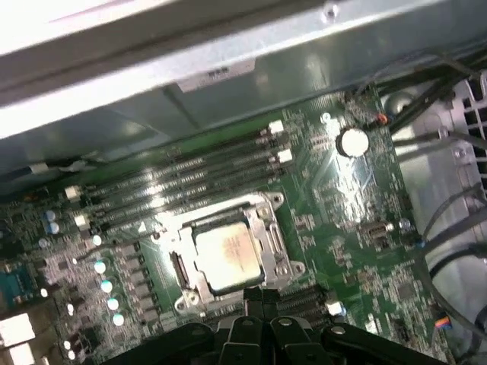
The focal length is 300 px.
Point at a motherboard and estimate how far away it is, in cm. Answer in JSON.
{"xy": [286, 199], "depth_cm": 22.9}
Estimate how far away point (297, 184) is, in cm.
22.8
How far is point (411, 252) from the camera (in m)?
0.23
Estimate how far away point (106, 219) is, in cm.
22.4
